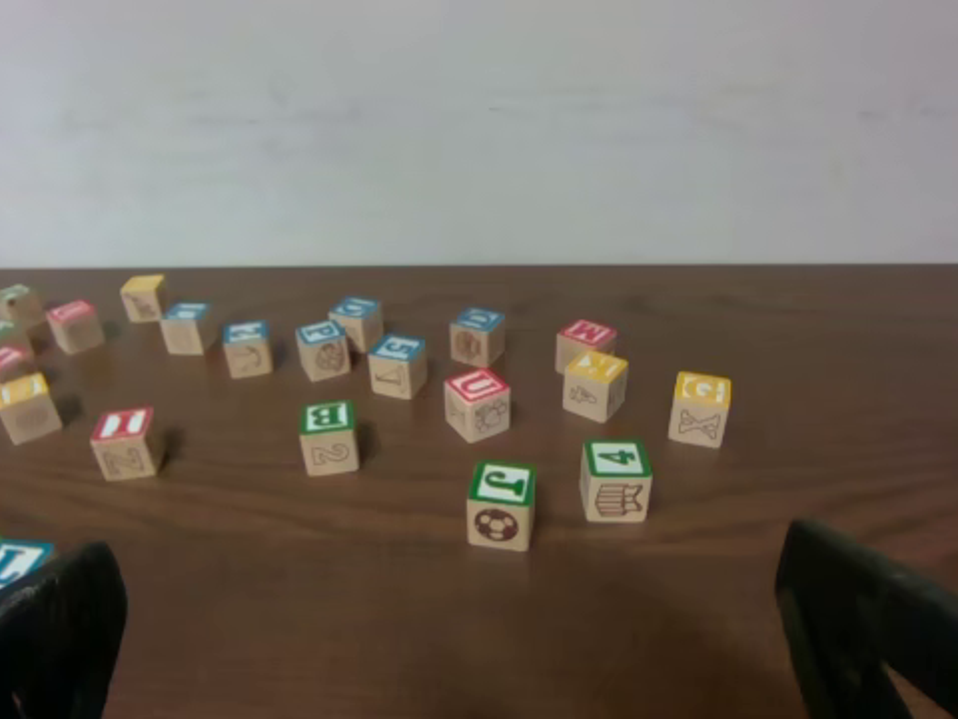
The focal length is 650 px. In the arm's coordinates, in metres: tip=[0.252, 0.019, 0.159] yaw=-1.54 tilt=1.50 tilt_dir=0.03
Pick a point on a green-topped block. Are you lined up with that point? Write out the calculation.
Green-topped block: pixel (615, 480)
Spot straight below the gripper: below the image
Gap right in the image ~ 0.081 m
Gap up in the image ~ 0.184 m
Image right, in the arm's axes = (cos(yaw), sin(yaw)) = (cos(-1.54), sin(-1.54)) = (0.031, -1.000)
Image up, in the arm's axes = (-sin(yaw), cos(yaw)) = (1.000, 0.031)
Move = gap right * image right + gap up * image up = 0.081 * (0.031, -1.000) + 0.184 * (1.000, 0.031) = (0.187, -0.075) m
Goal = tip + move = (0.252, 0.019) + (0.187, -0.075) = (0.439, -0.056) m
Length of the move = sqrt(0.187**2 + (-0.075)**2) = 0.201 m
Lined up (within 0.02 m)? 0.201 >= 0.02, so no
